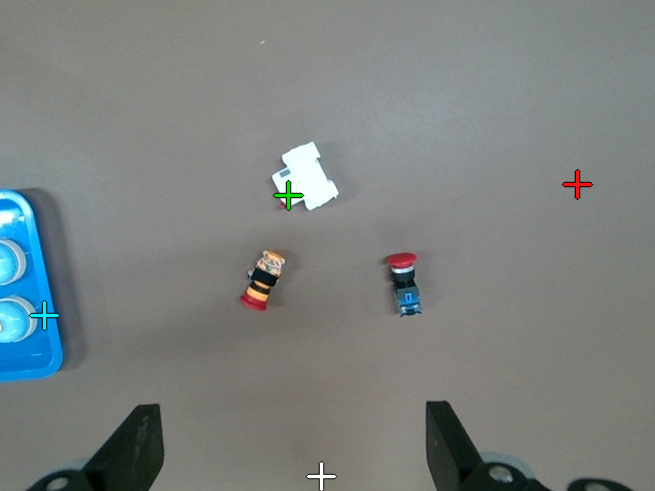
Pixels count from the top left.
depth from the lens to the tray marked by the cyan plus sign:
630 mm.
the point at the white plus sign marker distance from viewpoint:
663 mm.
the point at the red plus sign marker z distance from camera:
583 mm.
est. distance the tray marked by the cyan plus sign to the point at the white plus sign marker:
465 mm.
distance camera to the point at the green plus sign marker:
565 mm.
